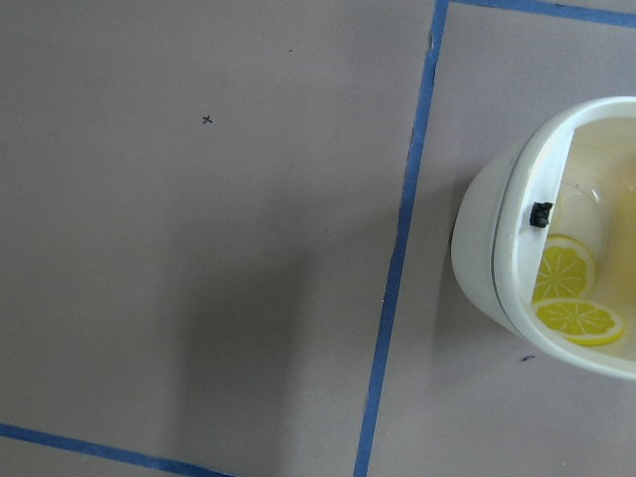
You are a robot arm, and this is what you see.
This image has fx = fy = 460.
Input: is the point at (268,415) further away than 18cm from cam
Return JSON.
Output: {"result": true}
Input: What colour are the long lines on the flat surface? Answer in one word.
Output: Blue
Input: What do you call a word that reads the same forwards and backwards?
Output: A palindrome
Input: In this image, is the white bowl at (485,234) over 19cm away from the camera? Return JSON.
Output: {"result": true}
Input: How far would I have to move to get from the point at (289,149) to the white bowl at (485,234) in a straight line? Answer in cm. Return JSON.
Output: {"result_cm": 17.7}
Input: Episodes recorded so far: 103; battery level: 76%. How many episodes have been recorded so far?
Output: So far, 103 episodes have been recorded.
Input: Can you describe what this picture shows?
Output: A white bowl-like container with yellow lemon slices inside it sits at the right on a plain grey surface marked with blue lines.
